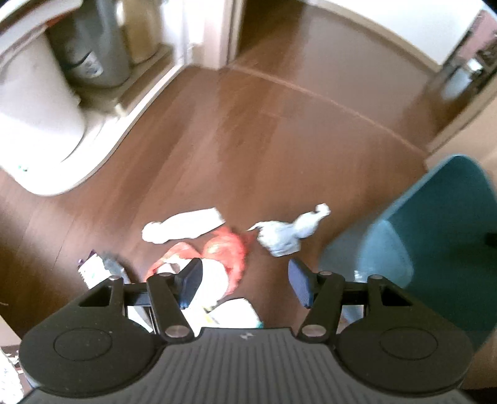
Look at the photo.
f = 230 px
<question>A puck slides from the printed packet at pixel column 93, row 269 horizontally toward the left border of the image. Will it go over the image's central vertical line?
A: yes B: no</question>
<answer>B</answer>
<question>Would a gripper starting at the left edge of the image have less or more risk of hitting the grey bin at pixel column 90, row 47 than one at the right edge?
A: less B: more</question>
<answer>B</answer>
<question>For a person facing the camera, which one is on their right, the grey-white crumpled wrapper or the printed packet at pixel column 93, row 269?
A: the grey-white crumpled wrapper B: the printed packet</question>
<answer>B</answer>
